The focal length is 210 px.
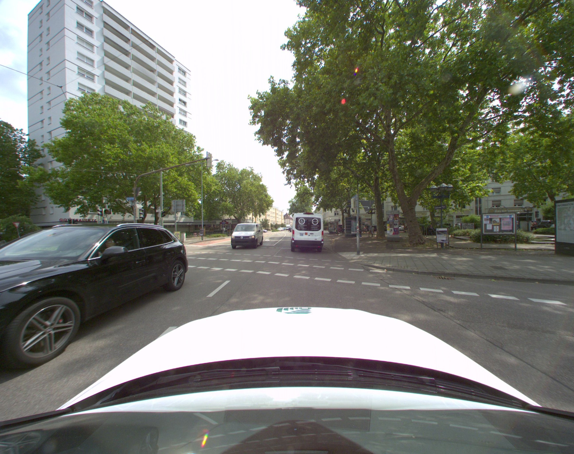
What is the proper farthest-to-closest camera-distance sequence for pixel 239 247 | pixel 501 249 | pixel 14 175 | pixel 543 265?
pixel 14 175 → pixel 239 247 → pixel 501 249 → pixel 543 265

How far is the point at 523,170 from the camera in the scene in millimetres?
31143

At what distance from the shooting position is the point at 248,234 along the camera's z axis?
52.8ft

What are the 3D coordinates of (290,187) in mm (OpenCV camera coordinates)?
(-108, -4786, 27340)

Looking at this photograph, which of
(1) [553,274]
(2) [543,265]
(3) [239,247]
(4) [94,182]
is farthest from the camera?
(4) [94,182]

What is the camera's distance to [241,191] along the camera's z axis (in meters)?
51.6

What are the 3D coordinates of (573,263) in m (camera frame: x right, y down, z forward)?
(9.86, 1.32, 7.51)

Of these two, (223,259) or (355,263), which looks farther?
(223,259)

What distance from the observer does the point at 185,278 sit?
5742 millimetres

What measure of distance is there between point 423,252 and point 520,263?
3.84 m

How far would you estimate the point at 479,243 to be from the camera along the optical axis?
14.1 meters

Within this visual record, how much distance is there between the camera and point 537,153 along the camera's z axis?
14042 mm

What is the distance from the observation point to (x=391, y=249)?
14253mm

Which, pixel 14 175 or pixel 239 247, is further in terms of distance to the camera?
pixel 14 175

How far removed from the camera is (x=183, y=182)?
99.7 ft

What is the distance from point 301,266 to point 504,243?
1440 cm

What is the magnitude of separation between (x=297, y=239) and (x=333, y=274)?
5.90 metres

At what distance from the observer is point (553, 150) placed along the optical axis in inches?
492

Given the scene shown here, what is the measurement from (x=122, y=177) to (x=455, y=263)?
119 ft

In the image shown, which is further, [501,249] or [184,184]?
[184,184]

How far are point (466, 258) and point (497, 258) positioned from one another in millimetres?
1134

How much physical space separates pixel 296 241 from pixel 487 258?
28.8ft

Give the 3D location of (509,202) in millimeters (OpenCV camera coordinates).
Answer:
(50457, -5306, 49601)
